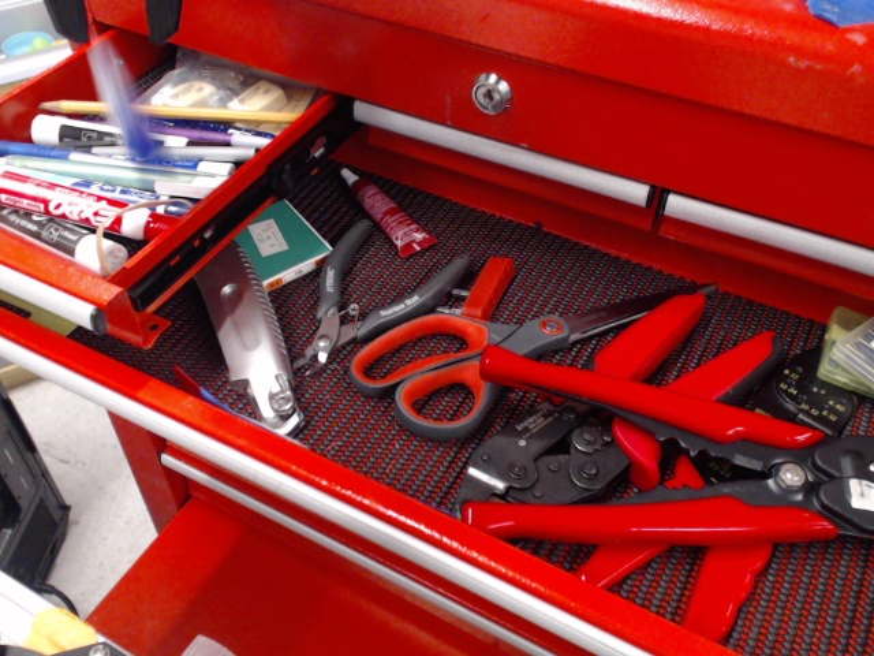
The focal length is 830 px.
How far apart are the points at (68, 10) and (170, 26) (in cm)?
3.8
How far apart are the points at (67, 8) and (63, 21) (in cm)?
0.6
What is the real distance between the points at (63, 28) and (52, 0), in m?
0.011
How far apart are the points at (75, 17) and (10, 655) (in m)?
0.235
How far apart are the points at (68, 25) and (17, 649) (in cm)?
23.2
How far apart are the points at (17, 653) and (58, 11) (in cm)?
23.5
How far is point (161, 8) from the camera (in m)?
0.336
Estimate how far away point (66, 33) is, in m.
0.332
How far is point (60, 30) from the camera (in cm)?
33.0
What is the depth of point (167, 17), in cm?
33.9
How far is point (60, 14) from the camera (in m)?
0.326
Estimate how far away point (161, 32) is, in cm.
34.3
